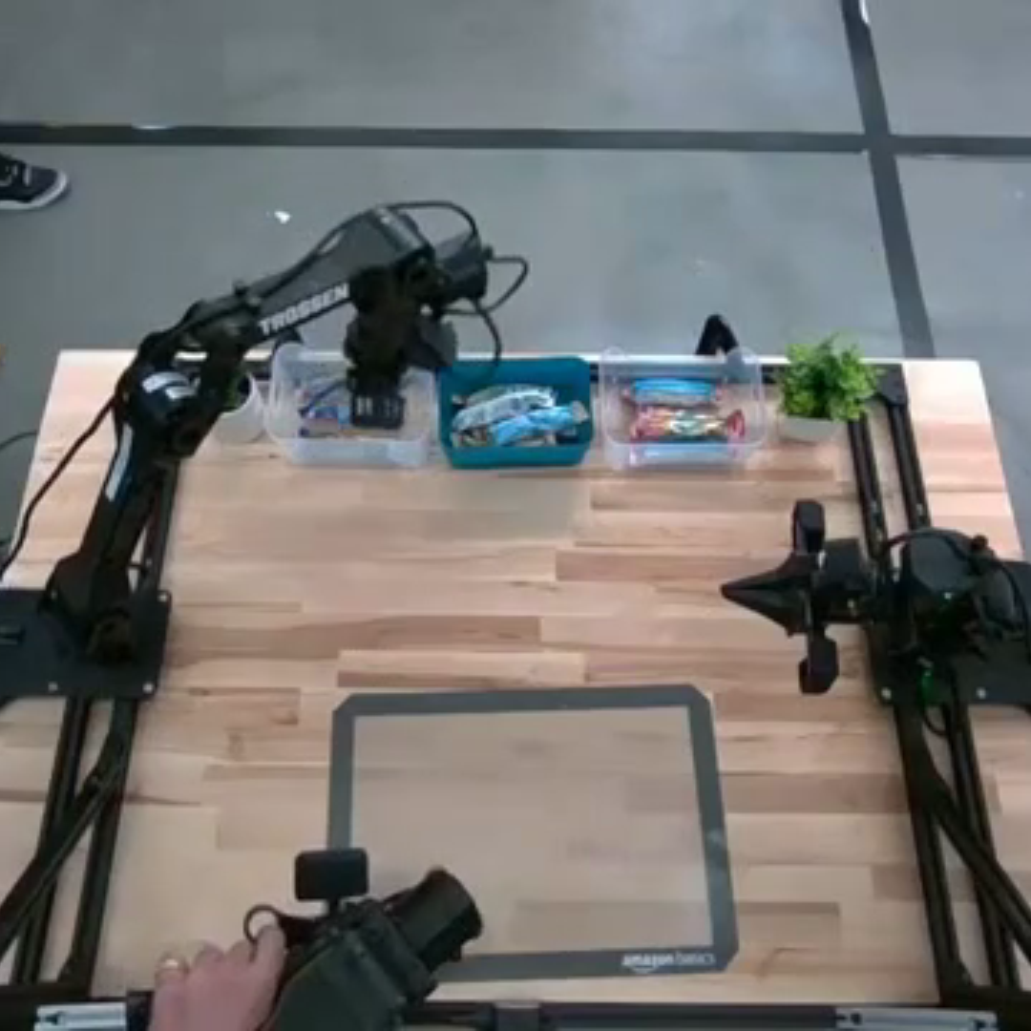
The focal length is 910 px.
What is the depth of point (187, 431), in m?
0.777
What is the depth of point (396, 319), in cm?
89.1
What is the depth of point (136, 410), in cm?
78.5
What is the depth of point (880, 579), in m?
0.865
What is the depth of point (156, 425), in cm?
77.3
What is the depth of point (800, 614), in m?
0.872
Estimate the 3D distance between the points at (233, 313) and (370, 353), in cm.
21.1
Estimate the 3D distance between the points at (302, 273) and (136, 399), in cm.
18.0
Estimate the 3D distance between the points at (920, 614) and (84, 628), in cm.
81.3
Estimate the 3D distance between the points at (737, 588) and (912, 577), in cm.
16.1
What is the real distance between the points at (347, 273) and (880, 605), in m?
0.575
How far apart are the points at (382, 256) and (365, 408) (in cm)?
19.4
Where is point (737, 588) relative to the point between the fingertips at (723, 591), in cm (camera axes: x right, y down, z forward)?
1.2, -0.4, -0.8
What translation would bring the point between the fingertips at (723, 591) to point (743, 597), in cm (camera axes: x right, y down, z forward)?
1.6, 0.4, -1.5
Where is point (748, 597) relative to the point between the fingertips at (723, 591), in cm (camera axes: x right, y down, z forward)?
2.1, 0.4, -1.6
